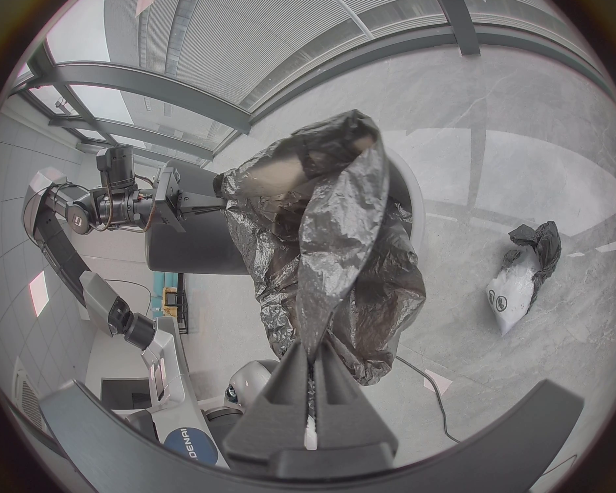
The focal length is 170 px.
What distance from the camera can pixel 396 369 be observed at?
31.2 centimetres

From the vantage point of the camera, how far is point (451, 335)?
25.0cm

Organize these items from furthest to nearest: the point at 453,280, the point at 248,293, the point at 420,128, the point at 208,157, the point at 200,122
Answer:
the point at 208,157, the point at 200,122, the point at 248,293, the point at 420,128, the point at 453,280

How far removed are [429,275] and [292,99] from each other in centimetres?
109.8

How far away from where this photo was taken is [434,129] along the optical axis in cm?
30.7

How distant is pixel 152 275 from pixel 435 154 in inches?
180.24

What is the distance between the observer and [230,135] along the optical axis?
1.50m

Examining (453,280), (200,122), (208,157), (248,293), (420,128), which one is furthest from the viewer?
(208,157)

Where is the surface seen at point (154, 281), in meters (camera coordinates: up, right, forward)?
(-0.757, -3.372, 2.906)

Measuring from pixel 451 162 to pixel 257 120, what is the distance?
4.440ft

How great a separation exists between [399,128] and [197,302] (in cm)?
249.2

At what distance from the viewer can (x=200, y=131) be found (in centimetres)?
162.5

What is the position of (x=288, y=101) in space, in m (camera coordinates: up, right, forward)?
(0.865, -0.118, 0.829)

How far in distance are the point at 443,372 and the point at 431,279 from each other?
0.20 meters

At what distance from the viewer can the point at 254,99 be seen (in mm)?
963

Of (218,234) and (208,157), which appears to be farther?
(208,157)

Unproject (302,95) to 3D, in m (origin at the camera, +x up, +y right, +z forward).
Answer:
(0.813, -0.026, 0.733)

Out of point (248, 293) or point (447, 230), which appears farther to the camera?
point (248, 293)

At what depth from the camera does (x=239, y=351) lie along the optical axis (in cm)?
93.3

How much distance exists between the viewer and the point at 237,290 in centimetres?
101.5

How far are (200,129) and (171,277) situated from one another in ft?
9.41

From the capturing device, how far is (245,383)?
30.7 cm

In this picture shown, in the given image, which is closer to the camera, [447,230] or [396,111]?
[447,230]
